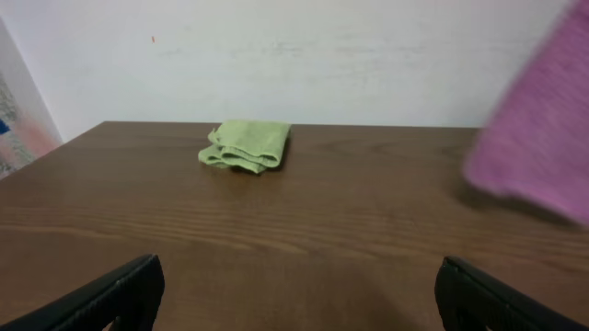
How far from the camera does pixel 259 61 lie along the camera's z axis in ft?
2.001

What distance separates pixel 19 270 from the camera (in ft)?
1.052

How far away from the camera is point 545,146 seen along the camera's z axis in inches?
11.45

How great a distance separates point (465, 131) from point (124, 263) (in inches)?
23.44

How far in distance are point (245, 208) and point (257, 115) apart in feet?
1.058

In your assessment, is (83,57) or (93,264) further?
(83,57)

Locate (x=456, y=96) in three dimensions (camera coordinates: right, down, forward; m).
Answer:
(0.312, -0.138, 0.583)

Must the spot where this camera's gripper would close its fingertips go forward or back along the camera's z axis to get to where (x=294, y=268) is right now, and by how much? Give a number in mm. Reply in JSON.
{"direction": "forward", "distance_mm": 214}

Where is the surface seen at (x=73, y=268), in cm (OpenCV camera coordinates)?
(-24.3, 11.1, 32.1)

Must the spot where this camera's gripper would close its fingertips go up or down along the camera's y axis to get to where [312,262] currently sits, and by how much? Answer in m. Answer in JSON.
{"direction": "down", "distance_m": 0.068}

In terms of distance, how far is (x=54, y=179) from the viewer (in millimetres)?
486

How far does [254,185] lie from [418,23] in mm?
409

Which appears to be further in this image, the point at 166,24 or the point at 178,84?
the point at 178,84

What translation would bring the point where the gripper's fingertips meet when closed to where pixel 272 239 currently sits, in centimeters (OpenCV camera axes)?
(-2.7, 5.1, 25.1)

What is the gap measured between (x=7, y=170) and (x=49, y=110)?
171 mm

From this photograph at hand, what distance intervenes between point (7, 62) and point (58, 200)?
496mm

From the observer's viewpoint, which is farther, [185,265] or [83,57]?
[83,57]

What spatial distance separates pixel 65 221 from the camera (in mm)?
390

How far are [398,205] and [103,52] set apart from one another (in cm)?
69.0

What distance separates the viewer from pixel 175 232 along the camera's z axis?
14.30 inches

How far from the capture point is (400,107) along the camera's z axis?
0.611m

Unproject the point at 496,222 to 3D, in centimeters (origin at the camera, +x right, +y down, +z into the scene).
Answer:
(23.8, 6.7, 35.3)

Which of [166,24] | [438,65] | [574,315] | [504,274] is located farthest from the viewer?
[166,24]

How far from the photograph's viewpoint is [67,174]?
499 mm

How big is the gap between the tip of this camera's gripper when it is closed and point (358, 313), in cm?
20.1

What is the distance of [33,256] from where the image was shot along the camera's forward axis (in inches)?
13.28

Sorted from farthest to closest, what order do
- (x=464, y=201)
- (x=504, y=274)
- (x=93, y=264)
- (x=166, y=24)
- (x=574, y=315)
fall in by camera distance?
1. (x=166, y=24)
2. (x=464, y=201)
3. (x=93, y=264)
4. (x=504, y=274)
5. (x=574, y=315)
